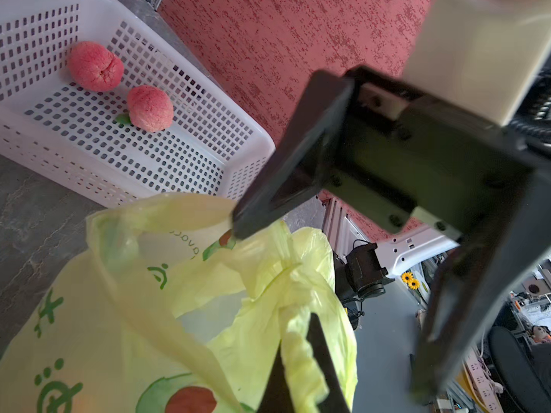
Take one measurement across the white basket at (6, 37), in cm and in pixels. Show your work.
Real span ≈ 25.1 cm
Opposite edges: (54, 181), (137, 18)
Span in pixels = √((137 - 54)² + (181 - 18)²) = 183 px
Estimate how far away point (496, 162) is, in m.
0.10
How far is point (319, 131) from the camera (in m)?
0.11
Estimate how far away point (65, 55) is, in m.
0.35
